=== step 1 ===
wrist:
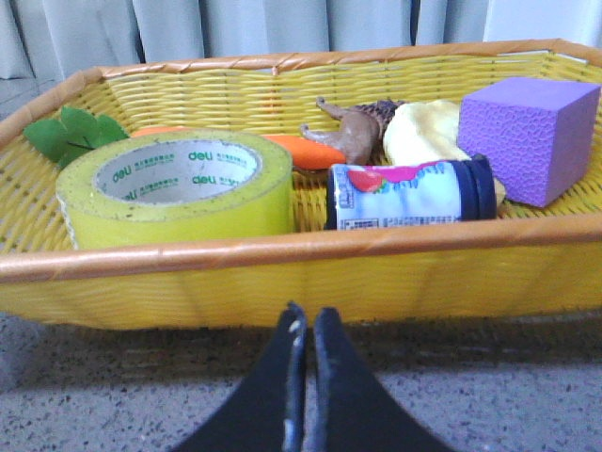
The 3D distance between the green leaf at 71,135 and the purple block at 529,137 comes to 27.7 cm.
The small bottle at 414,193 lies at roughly 22.1 cm from the camera.
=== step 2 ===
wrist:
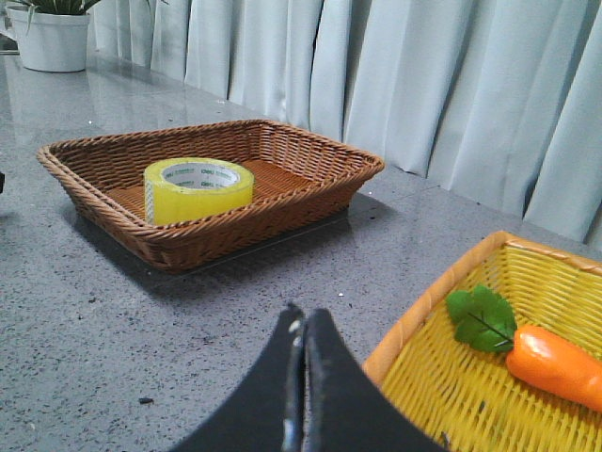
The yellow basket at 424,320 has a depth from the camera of 30.6 cm.
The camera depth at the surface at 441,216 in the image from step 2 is 61.6 cm.
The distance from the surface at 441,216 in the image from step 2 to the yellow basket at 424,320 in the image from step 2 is 33.3 cm.
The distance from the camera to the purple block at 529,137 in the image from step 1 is 26.5 cm.
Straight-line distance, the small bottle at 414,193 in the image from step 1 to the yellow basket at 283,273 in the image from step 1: 9.4 cm.
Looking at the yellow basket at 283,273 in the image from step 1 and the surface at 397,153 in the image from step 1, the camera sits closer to the yellow basket at 283,273 in the image from step 1.
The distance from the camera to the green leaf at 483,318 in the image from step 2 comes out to 34.7 cm.
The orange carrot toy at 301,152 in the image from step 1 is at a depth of 30.8 cm.
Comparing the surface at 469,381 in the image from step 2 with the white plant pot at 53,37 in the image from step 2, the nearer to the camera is the surface at 469,381 in the image from step 2.
